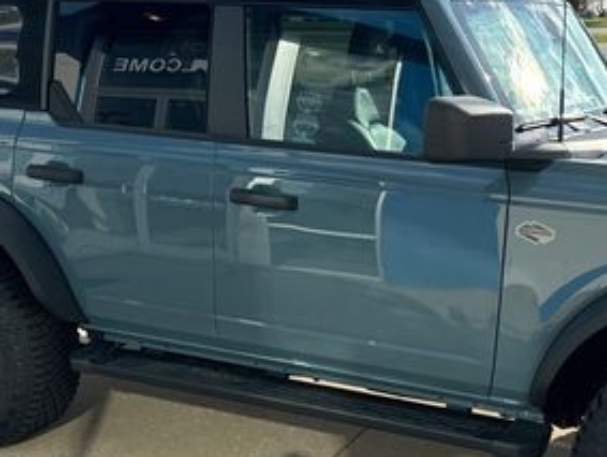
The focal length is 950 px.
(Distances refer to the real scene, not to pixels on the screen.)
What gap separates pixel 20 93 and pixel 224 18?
3.14 ft

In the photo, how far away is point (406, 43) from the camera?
307 cm

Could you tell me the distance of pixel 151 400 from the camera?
4.50 metres

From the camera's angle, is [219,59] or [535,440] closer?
[535,440]

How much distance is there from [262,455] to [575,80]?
1.93 metres

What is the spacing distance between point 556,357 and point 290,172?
1070mm

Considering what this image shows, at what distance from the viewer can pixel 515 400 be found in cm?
289

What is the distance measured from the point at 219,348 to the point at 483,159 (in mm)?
1306

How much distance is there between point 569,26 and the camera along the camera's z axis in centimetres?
374

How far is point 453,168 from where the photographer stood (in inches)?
113

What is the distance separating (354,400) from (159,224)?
95 cm

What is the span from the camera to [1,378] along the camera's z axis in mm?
3938

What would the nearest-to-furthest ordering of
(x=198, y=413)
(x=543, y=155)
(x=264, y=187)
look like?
(x=543, y=155)
(x=264, y=187)
(x=198, y=413)

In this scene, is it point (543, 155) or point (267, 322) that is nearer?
point (543, 155)

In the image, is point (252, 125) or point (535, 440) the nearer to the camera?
point (535, 440)

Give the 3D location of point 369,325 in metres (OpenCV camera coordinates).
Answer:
(0.22, 0.31, 3.09)

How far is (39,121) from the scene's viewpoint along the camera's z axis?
379 cm

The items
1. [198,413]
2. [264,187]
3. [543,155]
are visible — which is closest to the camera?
[543,155]

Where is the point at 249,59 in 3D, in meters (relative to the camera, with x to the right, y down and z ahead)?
(-0.18, -0.58, 3.36)

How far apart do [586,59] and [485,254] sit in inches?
50.6

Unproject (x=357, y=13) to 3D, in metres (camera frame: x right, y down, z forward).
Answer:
(0.18, -0.70, 3.15)

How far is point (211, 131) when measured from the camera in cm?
339

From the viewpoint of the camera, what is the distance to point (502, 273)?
2806 millimetres
